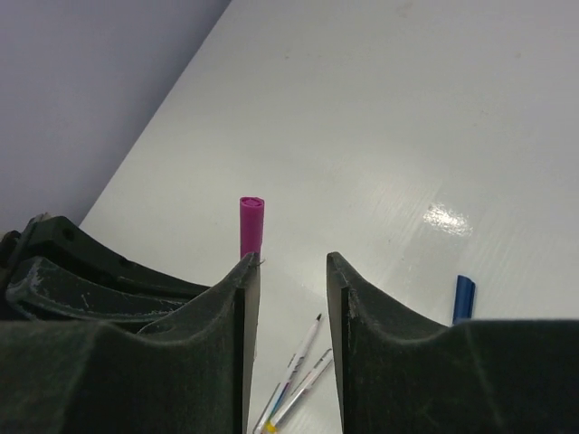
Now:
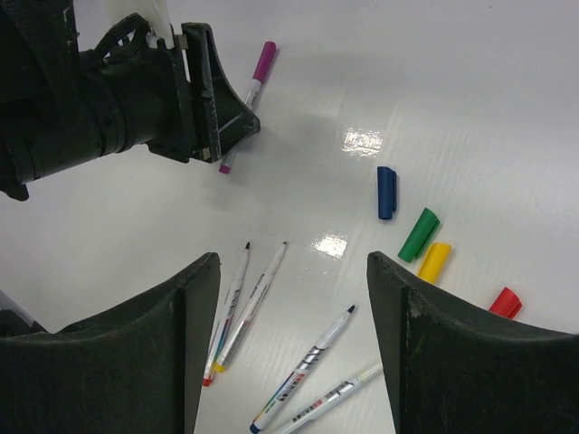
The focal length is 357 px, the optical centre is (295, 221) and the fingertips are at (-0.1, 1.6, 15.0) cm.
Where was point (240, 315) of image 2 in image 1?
[301, 381]
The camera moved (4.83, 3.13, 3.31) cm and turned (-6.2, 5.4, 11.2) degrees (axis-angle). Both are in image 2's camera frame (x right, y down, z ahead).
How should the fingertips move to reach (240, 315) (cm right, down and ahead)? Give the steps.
In image 1: (301, 381)
Lens distortion: small
With the camera's turn undone = (301, 381) rotated by (6.2, -5.4, -11.2) degrees = (294, 336)
Disparity in x = 294 - 240 = 54 px
Pixels from centre = 294 - 295 = -1 px
Depth = (focal length * move right - pixels from centre * move ahead) / disparity = (357 * 4.83 - (-1) * 3.31) / 54 = (1724.31 - (-3.31)) / 54 = 1727.62 / 54 = 32.0 cm
Right of the camera = (x - centre x) * depth / focal length = (240 - 295) * 32.0 / 357 = -4.9 cm
Down from the camera = (y - centre y) * depth / focal length = (315 - 221) * 32.0 / 357 = 8.4 cm
From the fingertips = (right, down, depth) - fingertips = (-4.9, 8.4, 32.0) - (-0.1, 1.6, 15.0) = (-4.8, 6.8, 17.0) cm
Would the fingertips close on that exact spot? no
